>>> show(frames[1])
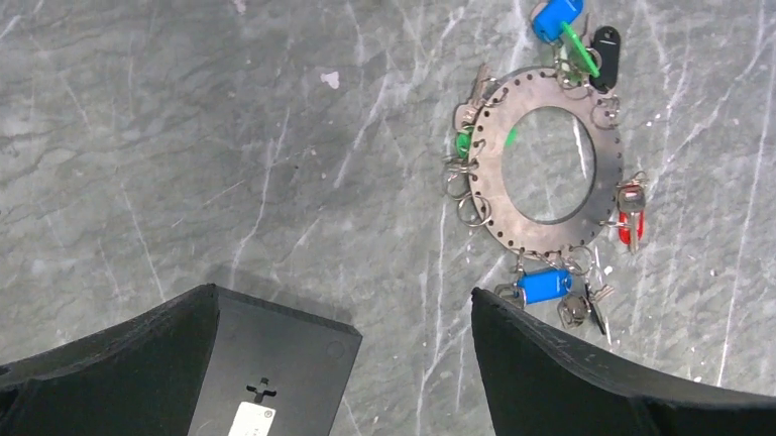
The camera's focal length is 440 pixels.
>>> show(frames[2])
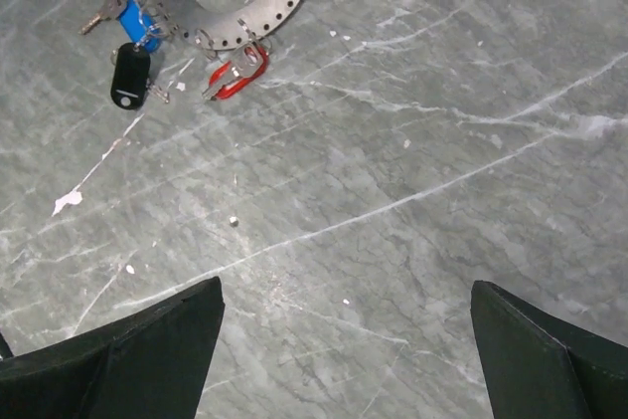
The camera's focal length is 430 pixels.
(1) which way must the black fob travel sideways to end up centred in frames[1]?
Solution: Left.
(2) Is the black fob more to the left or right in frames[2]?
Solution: Left.
